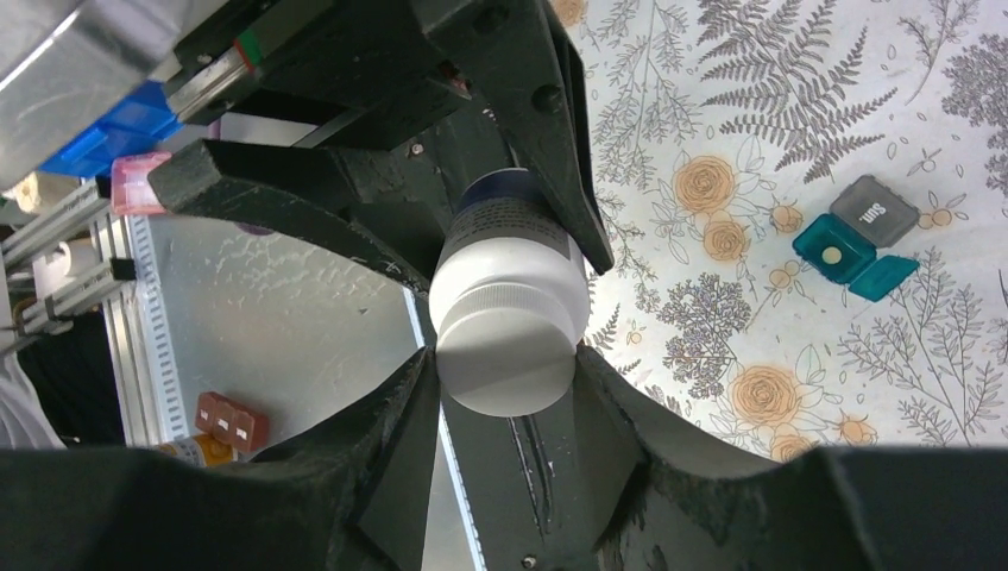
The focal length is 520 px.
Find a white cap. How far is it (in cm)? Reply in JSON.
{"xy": [505, 332], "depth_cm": 13.6}
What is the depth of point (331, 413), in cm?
48.9
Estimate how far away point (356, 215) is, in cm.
15.6
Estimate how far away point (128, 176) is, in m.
0.596
